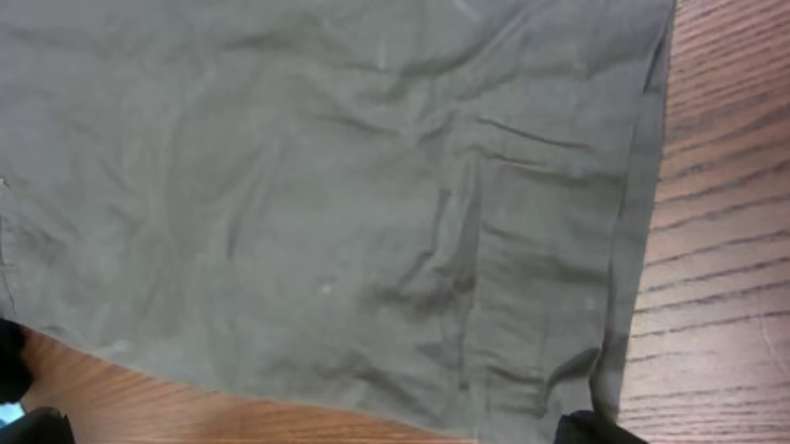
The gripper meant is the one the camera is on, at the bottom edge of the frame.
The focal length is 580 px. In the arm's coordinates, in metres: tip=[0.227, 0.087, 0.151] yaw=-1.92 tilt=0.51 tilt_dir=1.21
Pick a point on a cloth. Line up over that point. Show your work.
Cloth: pixel (287, 124)
Spot straight below the gripper: (516, 176)
Gap right in the image ≈ -0.105 m
Gap up in the image ≈ 0.005 m
Image right, in the arm's axes = (cos(yaw), sin(yaw)) = (cos(-1.92), sin(-1.92)) = (-0.342, -0.940)
Image up, in the arm's axes = (-sin(yaw), cos(yaw)) = (0.940, -0.342)
Move = gap right × image right + gap up × image up = -0.105 × (-0.342, -0.940) + 0.005 × (0.940, -0.342) = (0.041, 0.097) m
Target = tip + move = (0.227, 0.087) + (0.041, 0.097) = (0.268, 0.184) m
Distance to move = √(0.041² + 0.097²) = 0.105 m
Lined up already (within 0.02 m)? 0.105 ≥ 0.02, so no
